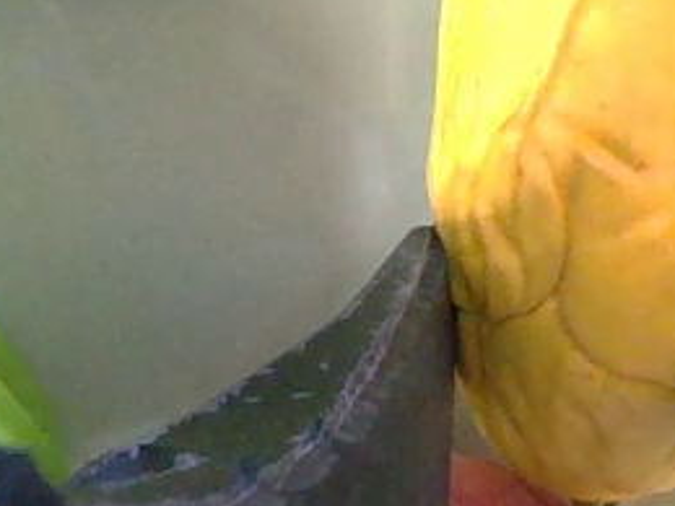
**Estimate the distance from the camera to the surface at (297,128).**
161 mm.

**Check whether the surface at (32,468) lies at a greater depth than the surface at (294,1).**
No.

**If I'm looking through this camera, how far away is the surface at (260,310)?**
173 mm.

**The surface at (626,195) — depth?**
112 mm.

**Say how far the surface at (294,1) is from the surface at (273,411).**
76 mm.

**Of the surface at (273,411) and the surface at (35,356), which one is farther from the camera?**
The surface at (35,356).

